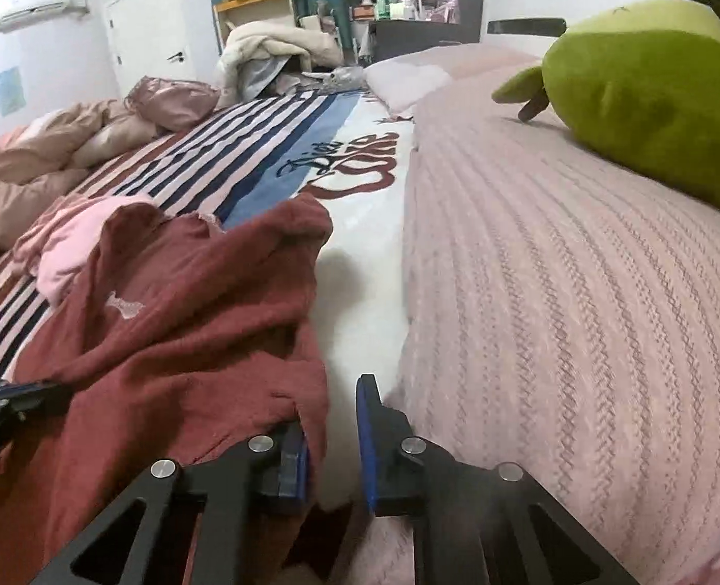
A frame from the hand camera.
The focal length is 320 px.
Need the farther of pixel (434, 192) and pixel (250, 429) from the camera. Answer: I'd go with pixel (434, 192).
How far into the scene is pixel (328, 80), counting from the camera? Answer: That's 89.9 cm.
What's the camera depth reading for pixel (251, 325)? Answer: Around 15.5 cm.
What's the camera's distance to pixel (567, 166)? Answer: I'd estimate 16.5 cm.
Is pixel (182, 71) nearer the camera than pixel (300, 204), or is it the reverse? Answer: Pixel (300, 204) is in front.
